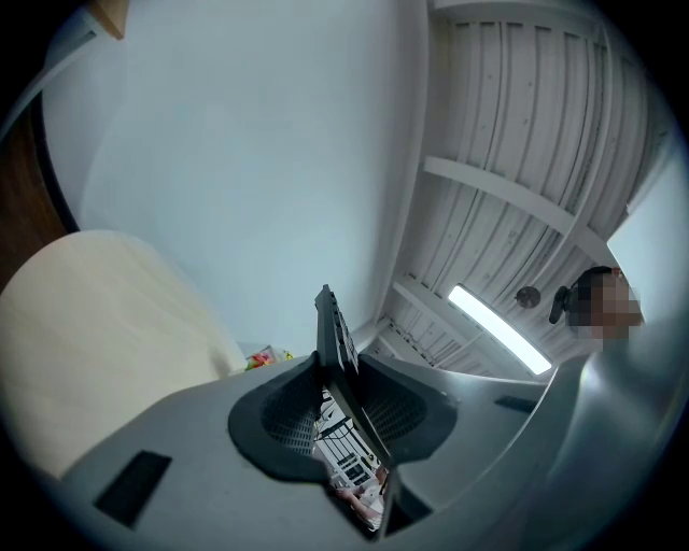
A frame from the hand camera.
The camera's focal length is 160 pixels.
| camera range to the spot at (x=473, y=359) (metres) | 1.98 |
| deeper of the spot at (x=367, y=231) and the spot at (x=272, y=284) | spot at (x=367, y=231) |
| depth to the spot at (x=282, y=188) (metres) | 0.91 |
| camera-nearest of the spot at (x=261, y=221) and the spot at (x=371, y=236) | spot at (x=261, y=221) |
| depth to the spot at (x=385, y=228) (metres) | 1.76 |
